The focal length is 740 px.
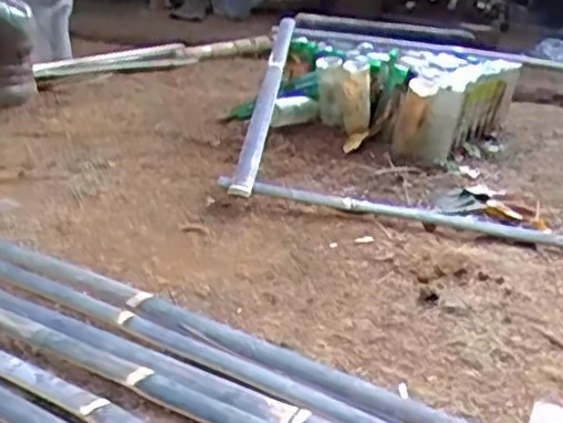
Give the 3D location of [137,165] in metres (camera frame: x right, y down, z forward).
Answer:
(-0.287, -0.092, 1.481)

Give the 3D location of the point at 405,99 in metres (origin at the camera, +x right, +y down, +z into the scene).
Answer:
(0.274, -0.248, 1.637)

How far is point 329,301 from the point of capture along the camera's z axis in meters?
1.009

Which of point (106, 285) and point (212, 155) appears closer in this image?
point (106, 285)

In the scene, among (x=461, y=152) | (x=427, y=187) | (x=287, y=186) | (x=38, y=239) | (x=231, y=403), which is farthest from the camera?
(x=461, y=152)

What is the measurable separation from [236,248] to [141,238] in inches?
5.77

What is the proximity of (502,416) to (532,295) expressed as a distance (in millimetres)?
335

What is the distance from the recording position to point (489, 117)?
6.282 feet

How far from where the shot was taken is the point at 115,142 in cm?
158.6

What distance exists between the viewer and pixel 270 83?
1632 millimetres

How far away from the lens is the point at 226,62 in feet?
8.847

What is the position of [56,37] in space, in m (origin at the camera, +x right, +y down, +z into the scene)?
(-0.748, -0.580, 2.482)

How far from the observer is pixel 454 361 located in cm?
89.2

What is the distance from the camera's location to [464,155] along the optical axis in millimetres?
1706

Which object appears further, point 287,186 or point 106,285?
point 287,186

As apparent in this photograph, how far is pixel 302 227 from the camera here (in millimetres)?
1238

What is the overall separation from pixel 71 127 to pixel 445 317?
1004 mm

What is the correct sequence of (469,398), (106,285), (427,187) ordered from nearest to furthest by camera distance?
(469,398) < (106,285) < (427,187)

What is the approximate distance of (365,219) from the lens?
129.1 centimetres

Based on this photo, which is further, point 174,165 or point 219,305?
point 174,165

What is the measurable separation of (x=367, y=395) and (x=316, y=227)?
0.497 m

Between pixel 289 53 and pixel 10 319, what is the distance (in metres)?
1.123

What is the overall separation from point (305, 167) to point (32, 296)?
744 mm
